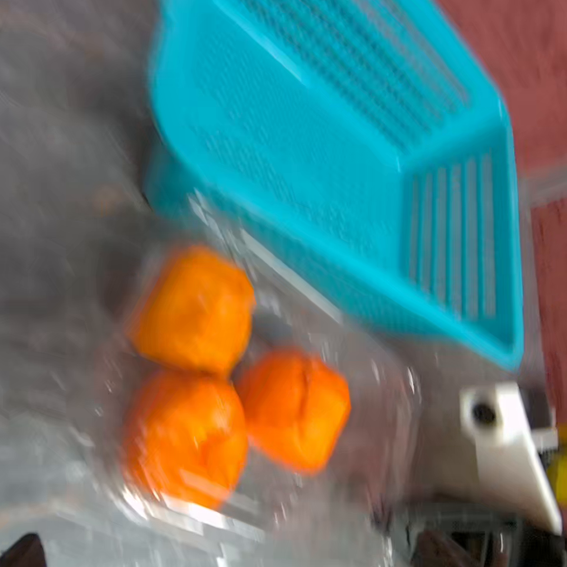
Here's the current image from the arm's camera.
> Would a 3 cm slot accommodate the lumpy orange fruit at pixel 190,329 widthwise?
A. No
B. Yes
A.
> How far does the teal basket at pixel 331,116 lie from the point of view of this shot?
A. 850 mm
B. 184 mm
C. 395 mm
C.
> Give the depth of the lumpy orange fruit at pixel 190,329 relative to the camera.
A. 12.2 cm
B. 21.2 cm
B.
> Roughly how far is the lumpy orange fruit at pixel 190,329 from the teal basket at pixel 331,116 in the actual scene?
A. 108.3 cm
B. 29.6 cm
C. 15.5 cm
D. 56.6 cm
B.
